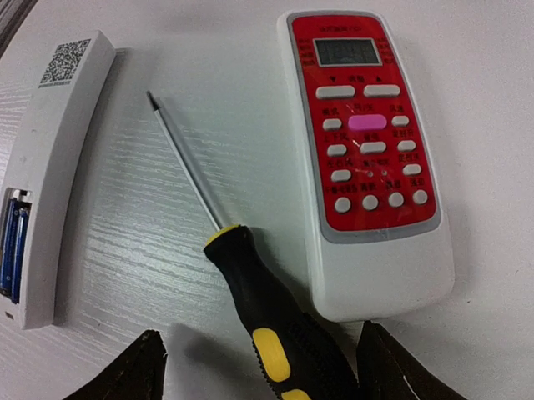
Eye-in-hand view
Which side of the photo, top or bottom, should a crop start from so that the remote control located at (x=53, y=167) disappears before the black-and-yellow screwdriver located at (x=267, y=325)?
Top
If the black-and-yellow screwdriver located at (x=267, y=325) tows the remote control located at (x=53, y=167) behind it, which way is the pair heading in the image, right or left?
Right
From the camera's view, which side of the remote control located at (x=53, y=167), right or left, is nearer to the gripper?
Right
